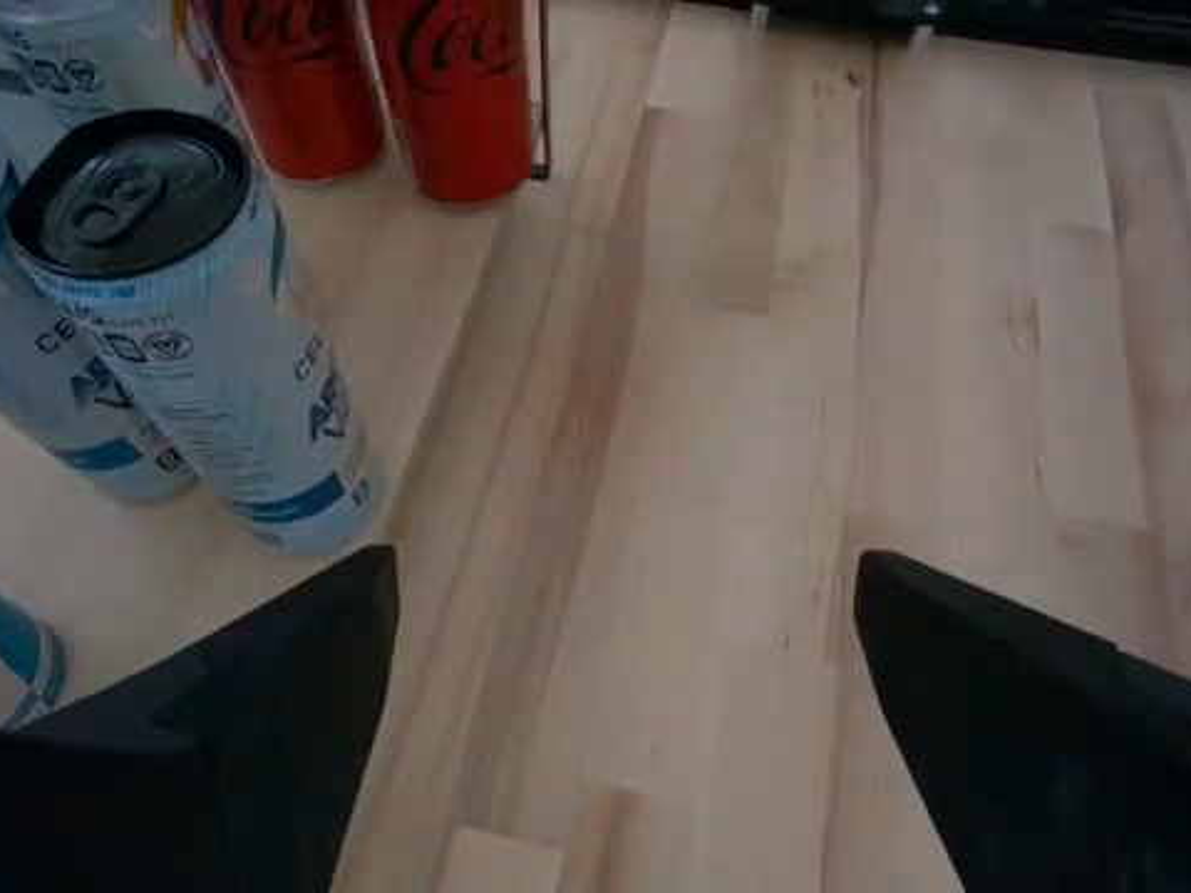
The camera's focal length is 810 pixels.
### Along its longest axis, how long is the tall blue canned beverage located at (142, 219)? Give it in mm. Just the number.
152

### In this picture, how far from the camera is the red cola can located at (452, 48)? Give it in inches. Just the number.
13.1

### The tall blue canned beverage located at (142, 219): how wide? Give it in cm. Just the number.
5.3

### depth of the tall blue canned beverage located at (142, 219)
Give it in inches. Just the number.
7.1

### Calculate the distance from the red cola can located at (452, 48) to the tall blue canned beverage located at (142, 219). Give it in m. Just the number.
0.199

